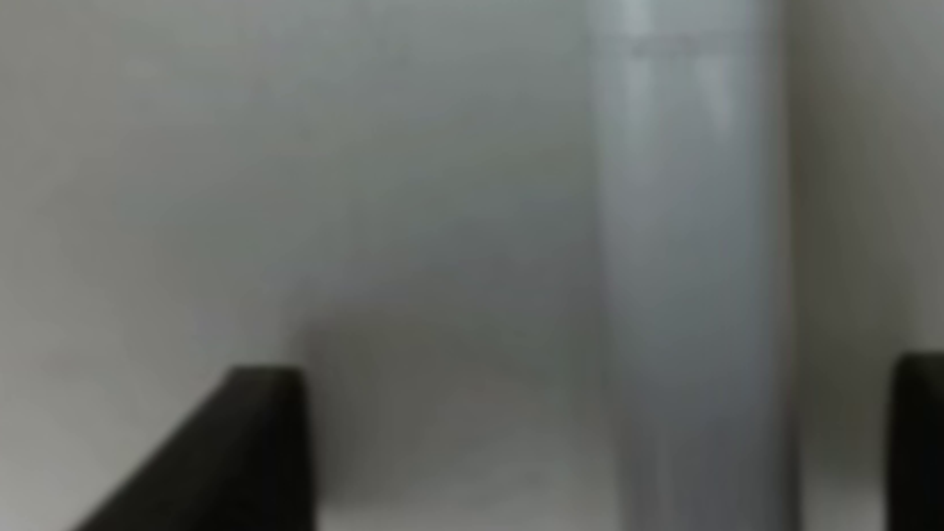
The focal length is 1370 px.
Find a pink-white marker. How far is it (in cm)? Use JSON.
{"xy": [687, 78], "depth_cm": 11.5}
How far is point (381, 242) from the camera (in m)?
0.128
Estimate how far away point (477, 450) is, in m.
0.132
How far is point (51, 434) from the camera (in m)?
0.131
